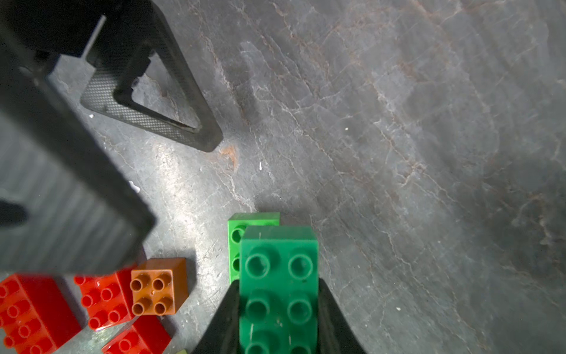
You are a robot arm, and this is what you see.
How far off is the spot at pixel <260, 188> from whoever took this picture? About 6in.
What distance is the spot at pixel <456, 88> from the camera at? About 6in.
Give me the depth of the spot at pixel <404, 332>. About 6in.
